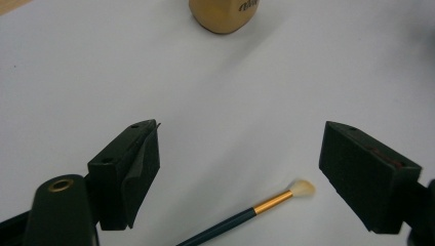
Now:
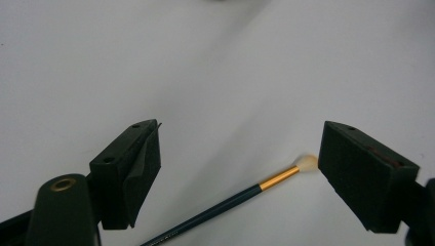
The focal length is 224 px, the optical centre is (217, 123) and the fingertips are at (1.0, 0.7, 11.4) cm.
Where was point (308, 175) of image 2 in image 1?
[301, 200]
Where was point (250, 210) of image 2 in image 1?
[246, 233]
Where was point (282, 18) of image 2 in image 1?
[279, 51]
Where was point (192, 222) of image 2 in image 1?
[186, 245]
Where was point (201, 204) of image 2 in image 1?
[194, 227]
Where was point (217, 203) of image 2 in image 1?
[210, 226]
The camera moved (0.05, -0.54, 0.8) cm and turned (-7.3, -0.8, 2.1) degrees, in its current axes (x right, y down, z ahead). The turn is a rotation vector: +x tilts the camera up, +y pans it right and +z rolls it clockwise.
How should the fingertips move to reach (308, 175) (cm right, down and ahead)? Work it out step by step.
In image 1: (301, 200)
Lens distortion: small
Corrected for the turn = (301, 200) rotated by (7.3, 0.8, -2.1) degrees = (304, 167)
Disparity in y = 167 − 175 = -8 px, too small to triangulate
Depth ≈ 18.6 cm
Right of the camera = (x − centre x) × depth / focal length = (308 − 217) × 18.6 / 224 = 7.6 cm
Down from the camera = (y − centre y) × depth / focal length = (175 − 123) × 18.6 / 224 = 4.3 cm
From the fingertips = (right, down, depth) − fingertips = (7.6, 4.3, 18.6) − (1.0, 0.7, 11.4) = (6.6, 3.6, 7.2) cm
Is that point where the fingertips would close? no
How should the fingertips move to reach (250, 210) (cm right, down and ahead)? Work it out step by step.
In image 1: (246, 233)
Lens distortion: small
Corrected for the turn = (246, 233) rotated by (7.3, 0.8, -2.1) degrees = (251, 199)
Disparity in y = 199 − 210 = -11 px
Pixels from centre = 199 − 123 = 76 px
Depth = (focal length × move down − pixels from centre × move ahead) / disparity = (224 × (-0.54) − 76 × 0.8) / (-11) = (-120.96 − 60.8) / (-11) = -181.76 / (-11) = 16.5 cm
Right of the camera = (x − centre x) × depth / focal length = (250 − 217) × 16.5 / 224 = 2.4 cm
Down from the camera = (y − centre y) × depth / focal length = (210 − 123) × 16.5 / 224 = 6.4 cm
From the fingertips = (right, down, depth) − fingertips = (2.4, 6.4, 16.5) − (1.0, 0.7, 11.4) = (1.4, 5.7, 5.1) cm
Is that point where the fingertips would close? no
